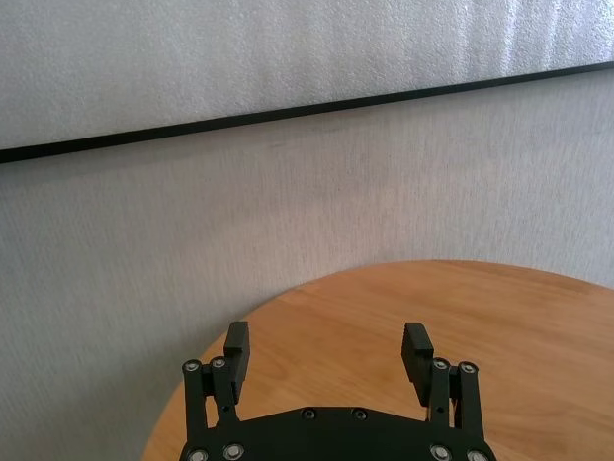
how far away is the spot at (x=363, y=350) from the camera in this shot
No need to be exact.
0.43 m
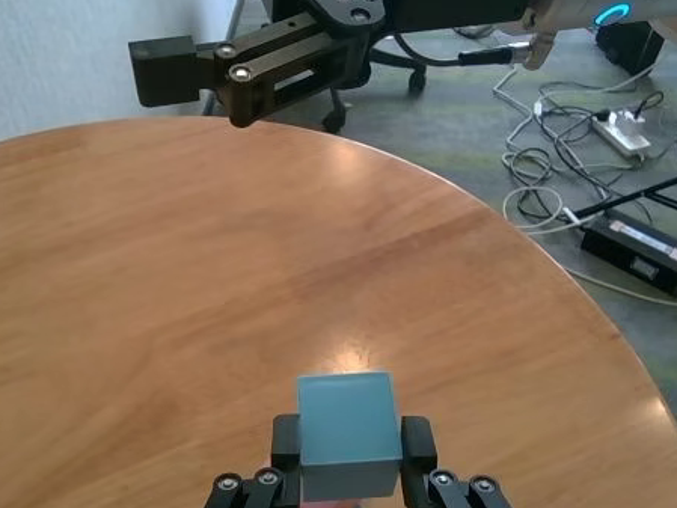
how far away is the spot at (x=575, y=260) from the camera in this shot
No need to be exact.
1.40 m
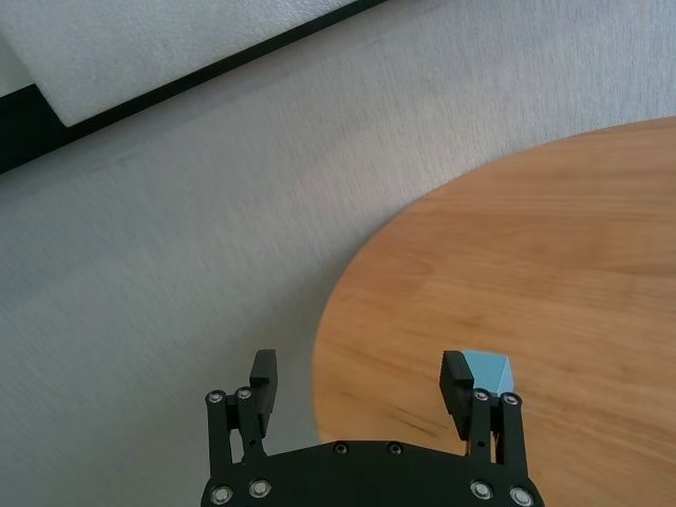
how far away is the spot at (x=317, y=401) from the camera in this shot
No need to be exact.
0.34 m
